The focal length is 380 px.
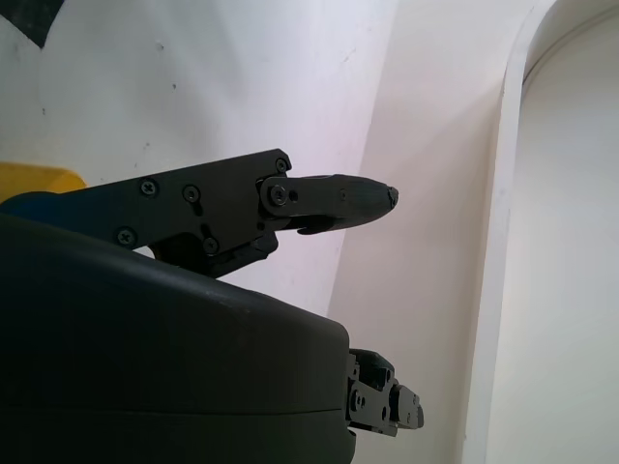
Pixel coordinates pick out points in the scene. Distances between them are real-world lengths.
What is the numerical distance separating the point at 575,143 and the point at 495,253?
1.198 ft

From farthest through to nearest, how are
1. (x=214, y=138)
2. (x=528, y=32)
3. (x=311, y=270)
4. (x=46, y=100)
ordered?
(x=528, y=32), (x=311, y=270), (x=214, y=138), (x=46, y=100)

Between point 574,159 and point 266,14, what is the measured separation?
0.65 meters

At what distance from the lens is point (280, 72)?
0.40 metres

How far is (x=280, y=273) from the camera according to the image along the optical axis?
0.47m

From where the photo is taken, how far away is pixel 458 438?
525mm

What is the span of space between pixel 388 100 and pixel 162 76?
0.59 metres

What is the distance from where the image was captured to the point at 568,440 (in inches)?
23.11

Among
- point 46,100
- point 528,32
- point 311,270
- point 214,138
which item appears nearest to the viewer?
point 46,100

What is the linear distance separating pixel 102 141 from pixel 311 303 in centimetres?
41.7

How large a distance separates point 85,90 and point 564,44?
92.6cm

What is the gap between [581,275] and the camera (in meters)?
0.66

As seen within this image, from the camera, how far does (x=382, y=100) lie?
765 millimetres

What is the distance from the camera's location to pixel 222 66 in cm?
31.1

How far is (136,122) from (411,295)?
0.52 meters

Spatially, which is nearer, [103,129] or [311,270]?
[103,129]

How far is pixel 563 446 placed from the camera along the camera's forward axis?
58.6cm

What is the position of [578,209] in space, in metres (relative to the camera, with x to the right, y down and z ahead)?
(0.479, -0.043, 0.691)

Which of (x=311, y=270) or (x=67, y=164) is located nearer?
(x=67, y=164)

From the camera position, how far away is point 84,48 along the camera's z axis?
0.20 m

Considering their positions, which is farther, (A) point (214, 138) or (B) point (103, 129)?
(A) point (214, 138)

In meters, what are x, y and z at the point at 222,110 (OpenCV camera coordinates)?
(-0.080, -0.103, 0.319)

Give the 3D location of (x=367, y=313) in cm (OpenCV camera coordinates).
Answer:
(8.4, 13.7, 64.7)
